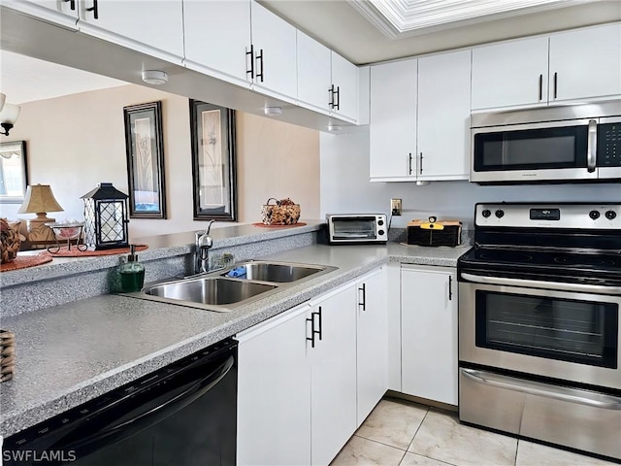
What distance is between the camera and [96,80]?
484 centimetres

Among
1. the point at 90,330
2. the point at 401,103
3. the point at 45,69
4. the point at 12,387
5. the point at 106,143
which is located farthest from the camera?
the point at 106,143

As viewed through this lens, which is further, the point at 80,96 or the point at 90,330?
the point at 80,96

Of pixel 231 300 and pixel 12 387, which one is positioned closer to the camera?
pixel 12 387

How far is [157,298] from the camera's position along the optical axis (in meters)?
1.55

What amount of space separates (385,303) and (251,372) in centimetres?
135

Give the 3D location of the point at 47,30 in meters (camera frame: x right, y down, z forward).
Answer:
(-0.77, -0.59, 1.24)

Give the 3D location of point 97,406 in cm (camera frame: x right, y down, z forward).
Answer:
(-45, 36, 89)

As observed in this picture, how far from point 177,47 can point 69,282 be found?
3.03 feet

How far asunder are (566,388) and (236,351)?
1.77 m

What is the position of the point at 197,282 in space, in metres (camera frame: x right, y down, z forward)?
(-0.50, 0.22, 1.88)

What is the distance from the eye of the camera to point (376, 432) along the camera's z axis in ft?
7.70

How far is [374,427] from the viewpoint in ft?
7.86

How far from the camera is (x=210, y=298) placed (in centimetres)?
192

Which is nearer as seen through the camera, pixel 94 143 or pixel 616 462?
pixel 616 462

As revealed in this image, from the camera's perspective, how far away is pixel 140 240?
7.39 ft

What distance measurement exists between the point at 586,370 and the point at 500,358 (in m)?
0.39

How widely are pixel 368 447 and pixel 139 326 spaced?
1.52m

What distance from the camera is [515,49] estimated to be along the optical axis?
247 cm

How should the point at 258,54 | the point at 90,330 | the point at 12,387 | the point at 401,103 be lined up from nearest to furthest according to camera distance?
the point at 12,387
the point at 90,330
the point at 258,54
the point at 401,103

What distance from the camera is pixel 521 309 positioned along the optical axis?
7.31 ft

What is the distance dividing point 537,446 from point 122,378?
7.17 feet

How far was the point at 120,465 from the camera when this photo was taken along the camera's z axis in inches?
37.2
